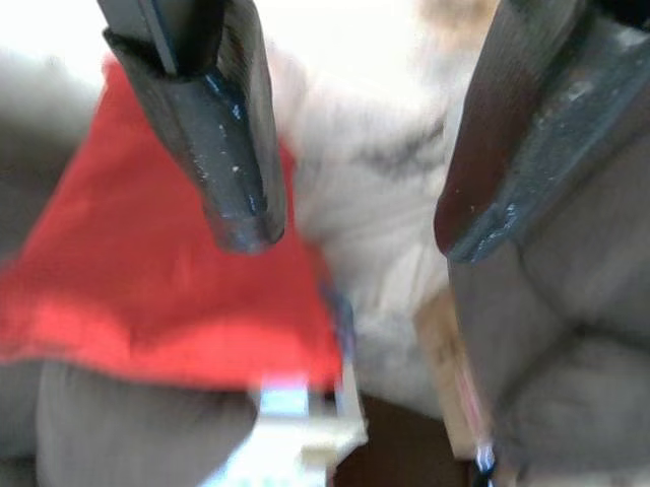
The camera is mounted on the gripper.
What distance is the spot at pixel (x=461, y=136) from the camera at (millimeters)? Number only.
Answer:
90
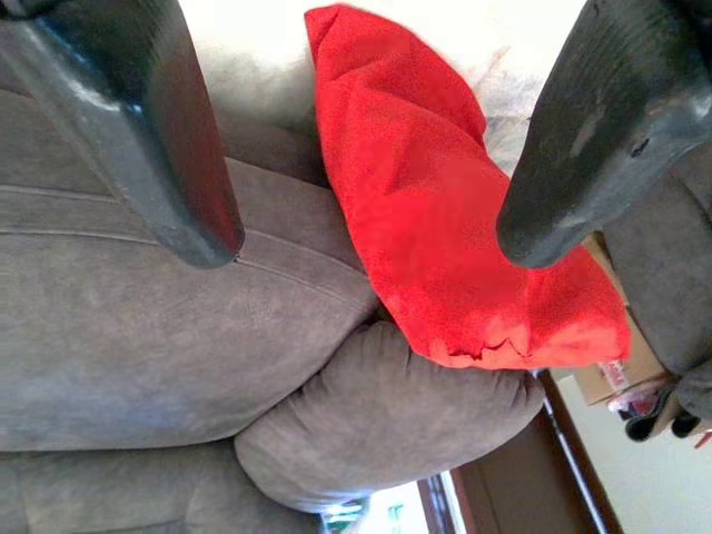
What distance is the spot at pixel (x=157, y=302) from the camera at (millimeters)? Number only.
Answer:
440
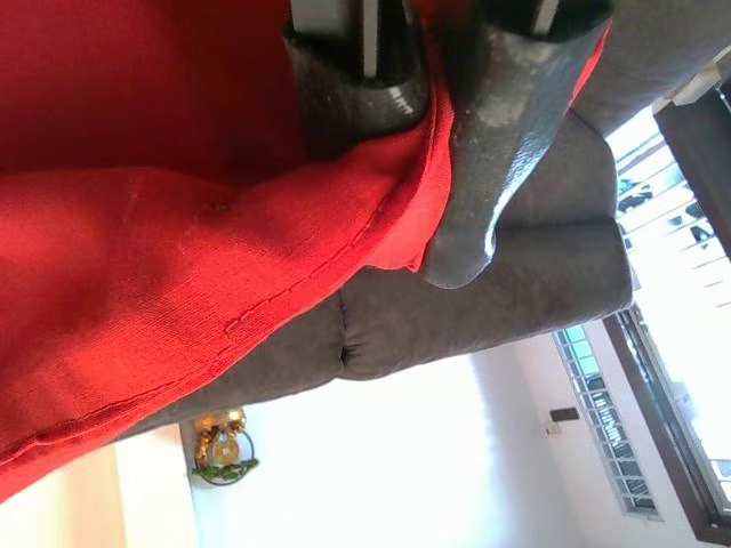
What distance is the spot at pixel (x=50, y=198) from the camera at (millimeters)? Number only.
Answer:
75
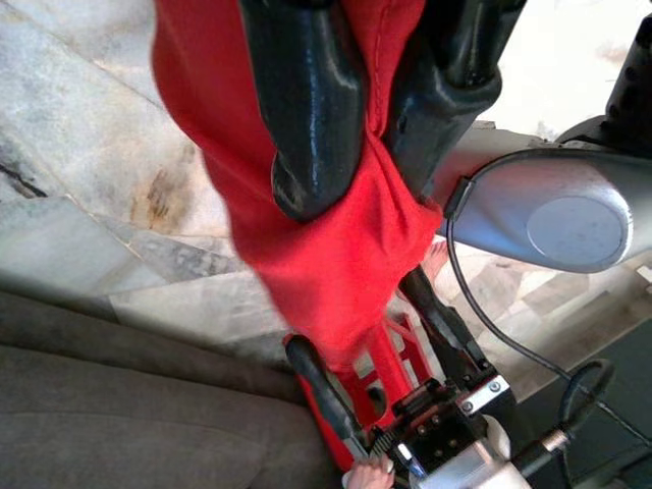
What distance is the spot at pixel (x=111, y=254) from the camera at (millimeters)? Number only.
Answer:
914
